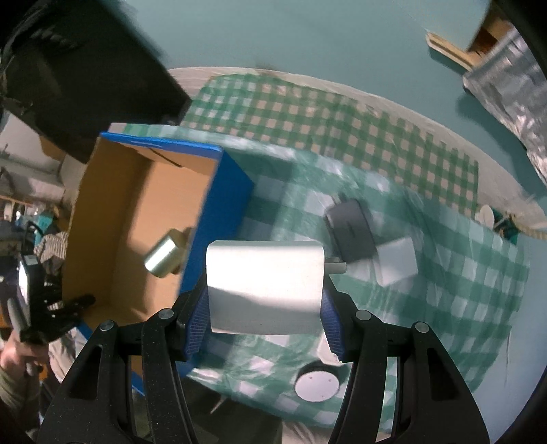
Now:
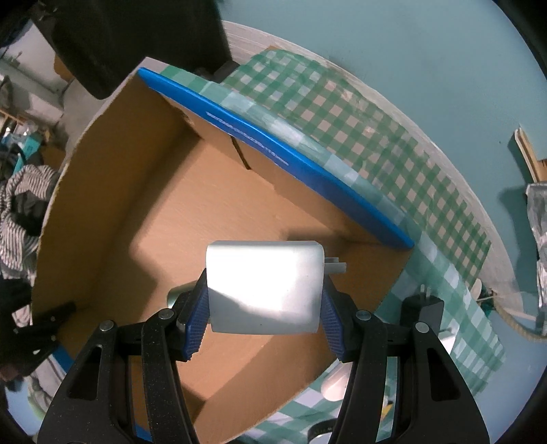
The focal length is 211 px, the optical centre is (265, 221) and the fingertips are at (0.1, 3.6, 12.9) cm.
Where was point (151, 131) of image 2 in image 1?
[121, 165]
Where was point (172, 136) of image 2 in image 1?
[136, 166]
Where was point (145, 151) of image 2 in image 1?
[122, 178]
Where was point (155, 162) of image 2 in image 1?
[131, 184]
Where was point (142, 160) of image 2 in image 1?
[121, 184]
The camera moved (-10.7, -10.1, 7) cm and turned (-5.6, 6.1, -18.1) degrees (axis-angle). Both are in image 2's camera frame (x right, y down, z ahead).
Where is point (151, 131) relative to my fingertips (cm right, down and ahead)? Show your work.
Match in image 1: (121, 165)
Lens distortion: too large to triangulate
Depth: about 16.5 cm
Right of the camera: about -10.8 cm
Down from the camera: about -8.5 cm
Offset = (right, down, depth) - fingertips = (-10.8, -8.5, 16.5) - (0.1, 3.6, 12.9) = (-10.9, -12.1, 3.6) cm
Between the fingers? no
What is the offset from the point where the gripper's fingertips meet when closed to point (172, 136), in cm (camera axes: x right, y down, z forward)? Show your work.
Match in image 1: (136, 166)
Lens distortion: too large to triangulate
Depth: about 19.7 cm
Right of the camera: about -10.0 cm
Down from the camera: about -9.0 cm
Offset = (right, down, depth) - fingertips = (-10.0, -9.0, 19.7) - (0.1, 3.6, 12.9) = (-10.1, -12.6, 6.8) cm
Between the fingers? no
